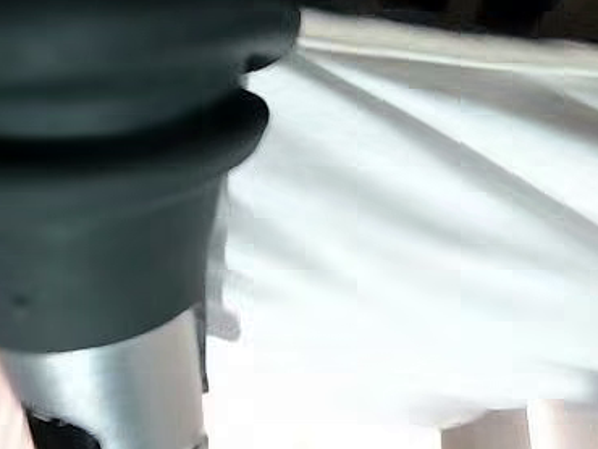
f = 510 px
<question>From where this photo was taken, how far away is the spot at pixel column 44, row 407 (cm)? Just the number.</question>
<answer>17.3</answer>
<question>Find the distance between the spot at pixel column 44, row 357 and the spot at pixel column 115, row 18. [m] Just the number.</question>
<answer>0.104</answer>
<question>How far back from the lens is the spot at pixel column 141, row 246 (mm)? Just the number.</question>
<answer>146</answer>
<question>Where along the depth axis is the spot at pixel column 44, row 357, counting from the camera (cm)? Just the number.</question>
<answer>15.9</answer>
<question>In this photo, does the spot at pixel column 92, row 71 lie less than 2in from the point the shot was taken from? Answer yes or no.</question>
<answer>no</answer>
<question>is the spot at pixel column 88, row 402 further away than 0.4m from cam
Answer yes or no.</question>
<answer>no</answer>
